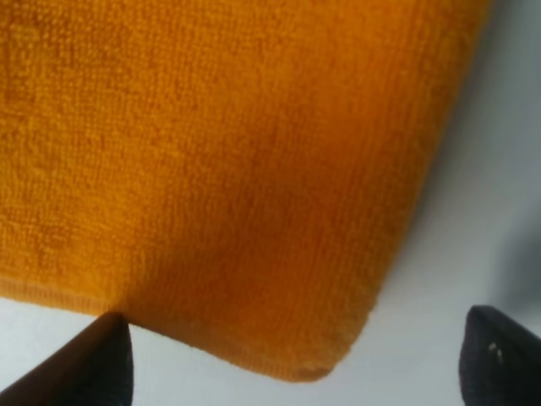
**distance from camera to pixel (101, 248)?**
11.5 centimeters

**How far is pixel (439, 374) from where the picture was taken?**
13.7 centimeters

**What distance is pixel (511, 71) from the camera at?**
10.7 centimeters

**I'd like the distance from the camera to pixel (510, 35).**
10.5 centimeters

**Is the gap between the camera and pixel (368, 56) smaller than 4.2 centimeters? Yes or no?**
no

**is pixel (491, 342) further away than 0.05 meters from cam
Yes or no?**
yes

